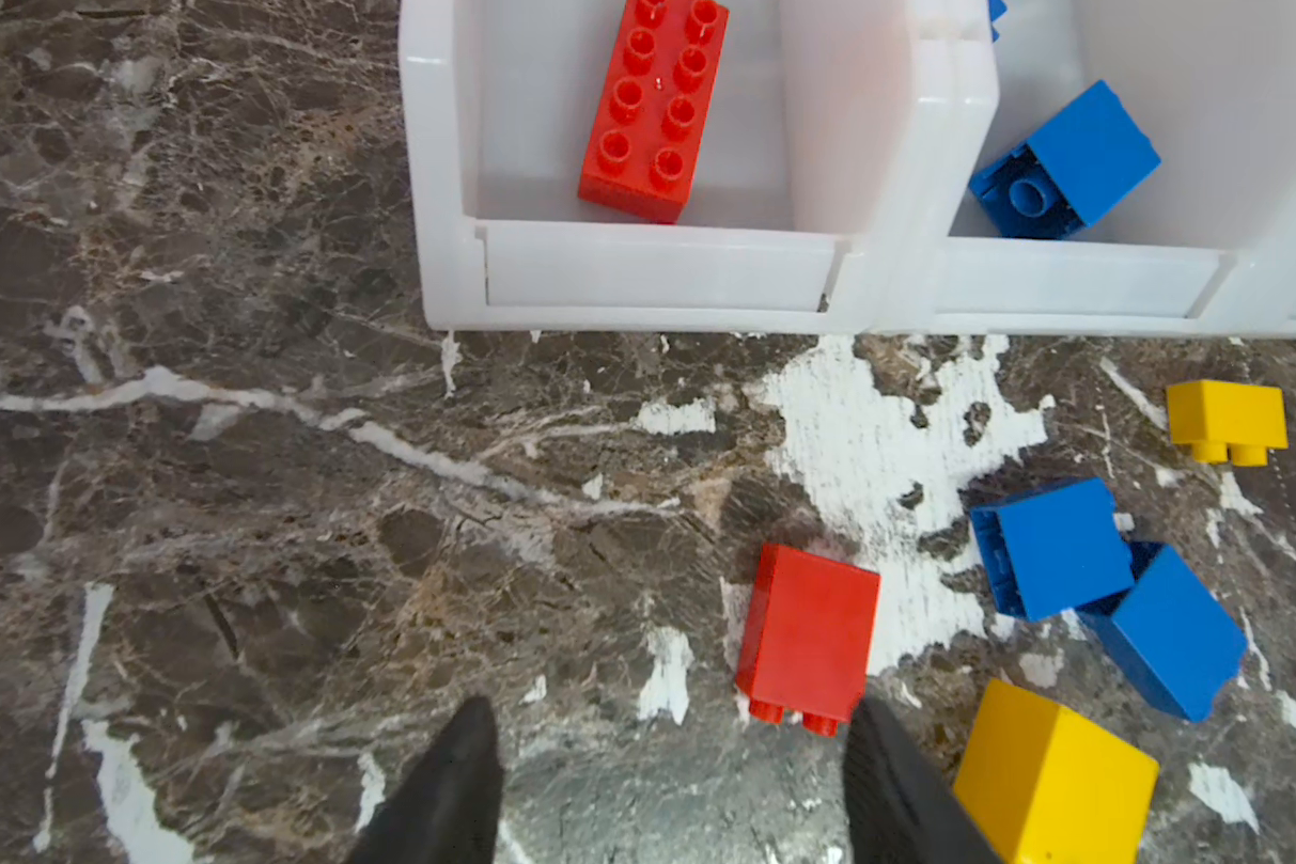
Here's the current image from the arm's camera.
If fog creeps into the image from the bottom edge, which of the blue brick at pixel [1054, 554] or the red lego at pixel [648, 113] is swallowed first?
The blue brick
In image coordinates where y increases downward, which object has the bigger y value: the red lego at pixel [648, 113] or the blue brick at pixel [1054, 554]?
The blue brick
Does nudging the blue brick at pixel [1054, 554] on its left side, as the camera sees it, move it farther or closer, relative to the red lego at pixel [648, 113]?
Farther
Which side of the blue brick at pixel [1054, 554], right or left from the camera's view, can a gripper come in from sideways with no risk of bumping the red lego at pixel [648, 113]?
Right
